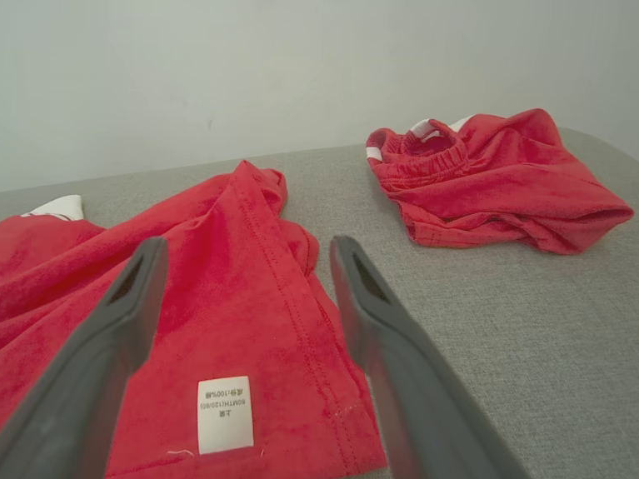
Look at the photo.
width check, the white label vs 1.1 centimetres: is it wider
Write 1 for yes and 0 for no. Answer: 1
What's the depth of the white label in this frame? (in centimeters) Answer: 18.6
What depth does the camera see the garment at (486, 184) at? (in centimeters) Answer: 26.3
